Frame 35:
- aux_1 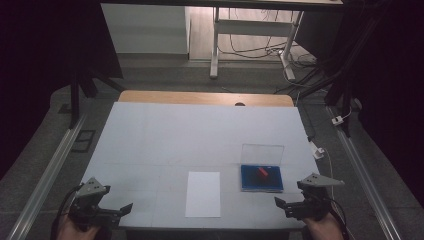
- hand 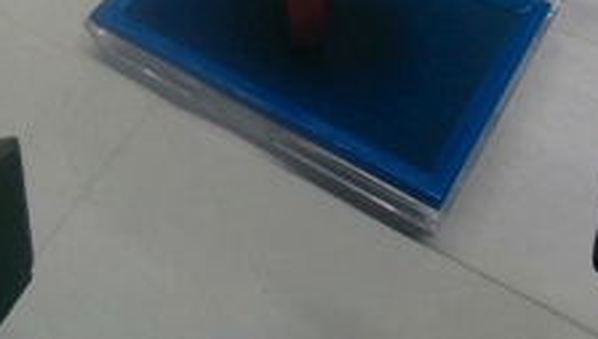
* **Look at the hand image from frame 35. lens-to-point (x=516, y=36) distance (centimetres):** 18
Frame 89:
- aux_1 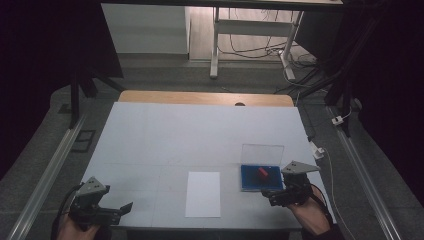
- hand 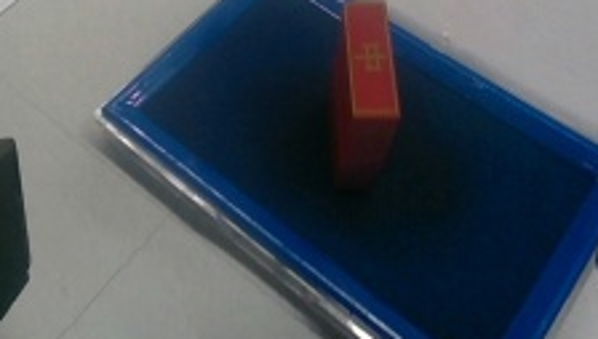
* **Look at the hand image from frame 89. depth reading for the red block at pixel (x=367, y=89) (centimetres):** 13
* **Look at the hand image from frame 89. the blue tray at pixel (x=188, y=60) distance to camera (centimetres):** 18
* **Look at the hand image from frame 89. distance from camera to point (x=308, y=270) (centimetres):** 15
